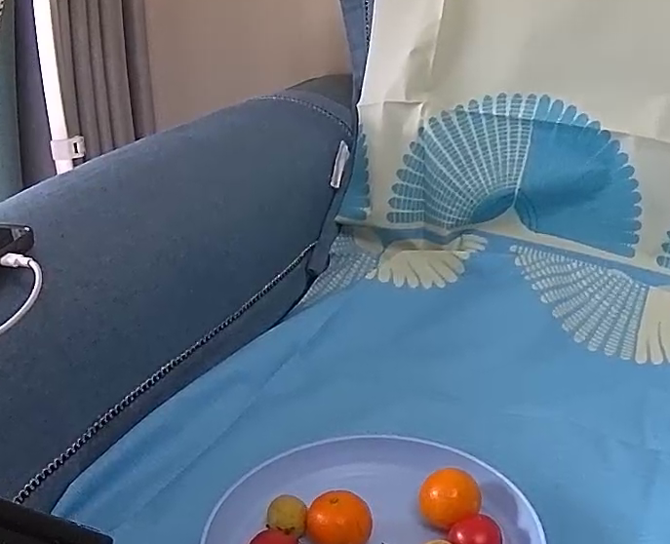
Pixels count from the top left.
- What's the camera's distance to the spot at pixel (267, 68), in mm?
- Somewhere near 1075 millimeters.
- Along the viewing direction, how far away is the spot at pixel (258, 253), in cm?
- The depth is 66.2 centimeters.
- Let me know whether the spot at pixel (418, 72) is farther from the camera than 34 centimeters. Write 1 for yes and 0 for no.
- 1
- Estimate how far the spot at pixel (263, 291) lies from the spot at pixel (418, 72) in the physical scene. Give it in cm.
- Straight line: 27.7 centimeters.
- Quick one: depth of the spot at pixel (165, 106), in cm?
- Roughly 118.3 centimeters from the viewpoint.
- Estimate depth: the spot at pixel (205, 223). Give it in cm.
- Roughly 60.2 centimeters.
